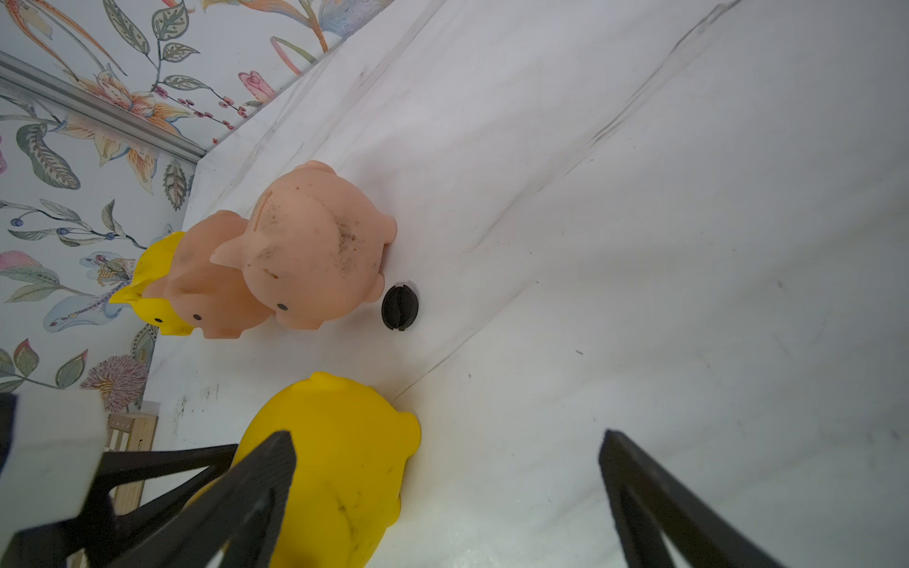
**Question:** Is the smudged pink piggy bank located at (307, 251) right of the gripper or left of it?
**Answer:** Left.

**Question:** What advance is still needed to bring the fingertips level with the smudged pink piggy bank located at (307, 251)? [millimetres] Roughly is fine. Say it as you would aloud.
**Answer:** One hundred thirty-six millimetres.

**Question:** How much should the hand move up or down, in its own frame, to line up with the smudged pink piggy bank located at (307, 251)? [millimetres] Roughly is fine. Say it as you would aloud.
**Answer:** Up by three millimetres.

